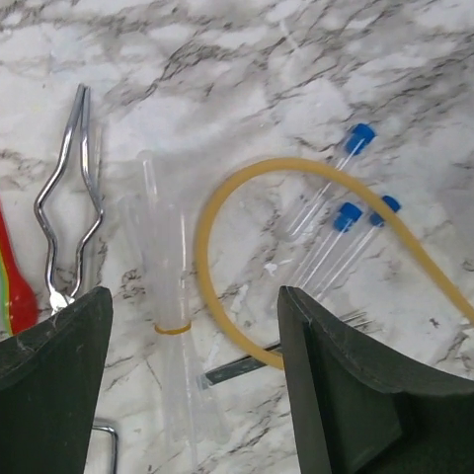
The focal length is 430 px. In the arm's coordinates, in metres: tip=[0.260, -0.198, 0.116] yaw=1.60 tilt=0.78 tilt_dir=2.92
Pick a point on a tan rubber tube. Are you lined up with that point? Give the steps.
Tan rubber tube: pixel (302, 165)
Where the gripper would land if lowered vertically: (162, 254)
Error right in the picture ≈ 0.078 m
Error up in the picture ≈ 0.051 m
Picture right, in the arm's axes = (cos(yaw), sin(yaw)) = (cos(1.60), sin(1.60)) = (-0.029, 1.000)
Picture up, in the arm's axes = (-sin(yaw), cos(yaw)) = (-1.000, -0.029)
Move = error right × picture right + error up × picture up = 0.078 × (-0.029, 1.000) + 0.051 × (-1.000, -0.029) = (-0.053, 0.077) m
New position = tip + move = (0.260, -0.198) + (-0.053, 0.077) = (0.207, -0.121) m
Distance to move = √((-0.053)² + 0.077²) = 0.093 m
Lined up (within 0.02 m)? 0.093 ≥ 0.02, so no
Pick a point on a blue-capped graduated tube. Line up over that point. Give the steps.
Blue-capped graduated tube: pixel (293, 221)
Where the gripper would land if lowered vertically: (162, 254)
Error right in the picture ≈ 0.080 m
Error up in the picture ≈ 0.018 m
Picture right, in the arm's axes = (cos(yaw), sin(yaw)) = (cos(1.60), sin(1.60)) = (-0.029, 1.000)
Picture up, in the arm's axes = (-sin(yaw), cos(yaw)) = (-1.000, -0.029)
Move = error right × picture right + error up × picture up = 0.080 × (-0.029, 1.000) + 0.018 × (-1.000, -0.029) = (-0.020, 0.079) m
New position = tip + move = (0.260, -0.198) + (-0.020, 0.079) = (0.240, -0.119) m
Distance to move = √((-0.020)² + 0.079²) = 0.081 m
Lined up before moving (within 0.02 m)? 0.081 ≥ 0.02, so no
